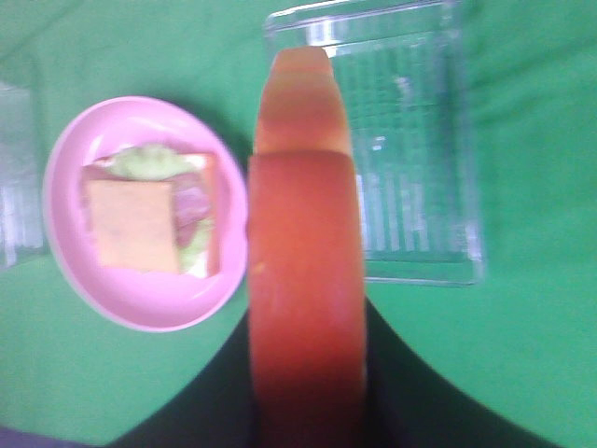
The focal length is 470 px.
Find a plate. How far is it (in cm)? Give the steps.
Position in the image: (142, 301)
Edge pixels: (145, 97), (145, 330)
Size in the image = 330 - 97 = 233 px
Physical size: about 19.4 cm
Depth = focal length * physical size / size in the image = 470 * 19.4 / 233 = 39.1 cm
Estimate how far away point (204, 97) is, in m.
0.392
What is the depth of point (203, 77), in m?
0.390
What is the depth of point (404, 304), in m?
0.360
